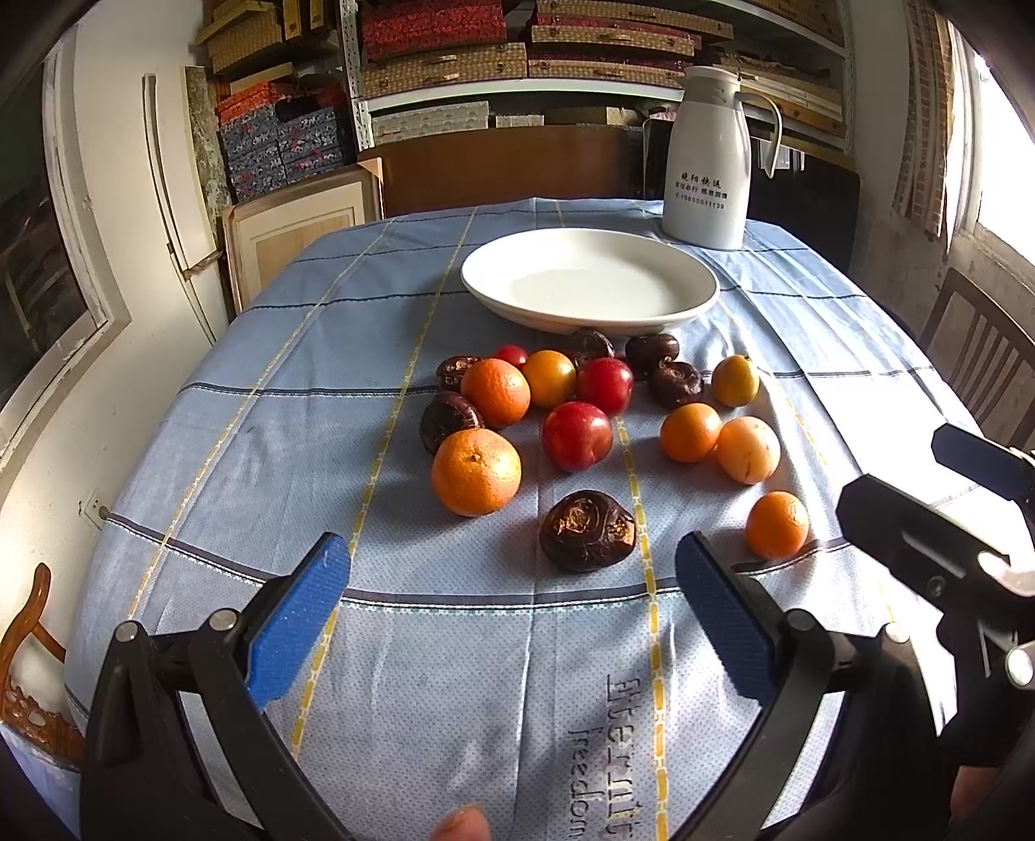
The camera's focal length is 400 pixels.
the large orange at column 476, row 468 span across	5 cm
breadth of the red fruit at column 576, row 430	4 cm
depth at the white plate	41 cm
depth to the white jug	42 cm
